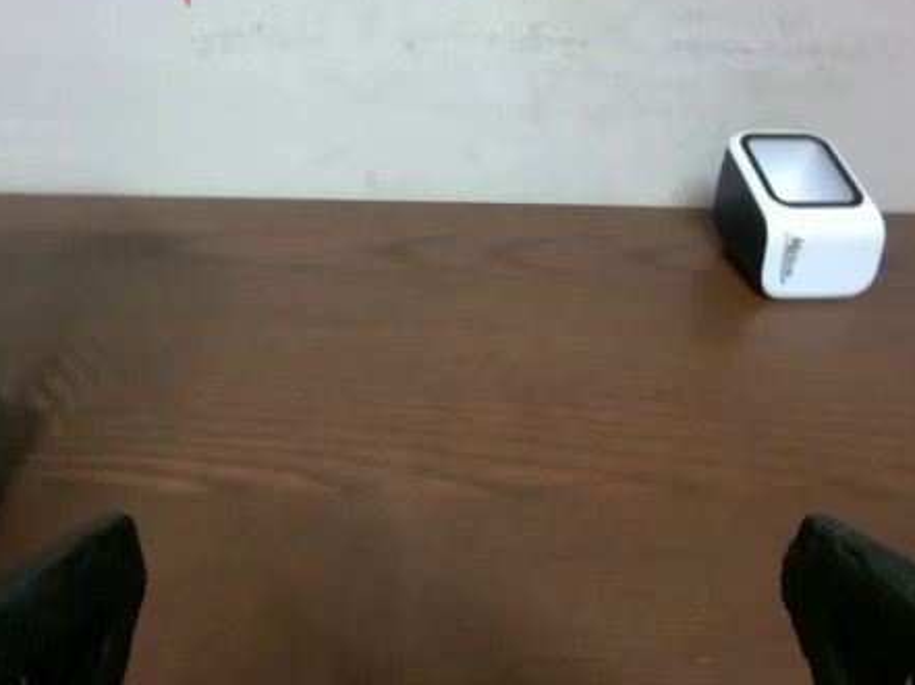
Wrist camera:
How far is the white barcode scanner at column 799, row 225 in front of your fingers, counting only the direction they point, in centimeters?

Around 36.2 centimetres

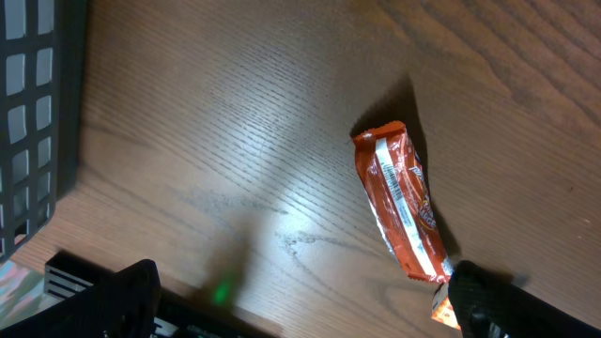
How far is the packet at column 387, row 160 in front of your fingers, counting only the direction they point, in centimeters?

Around 14.2 centimetres

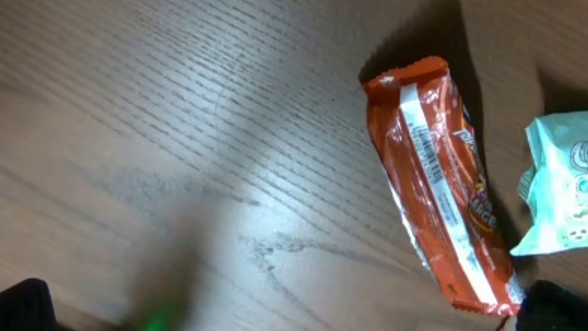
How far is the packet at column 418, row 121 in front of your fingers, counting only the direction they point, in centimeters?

Around 14.3 centimetres

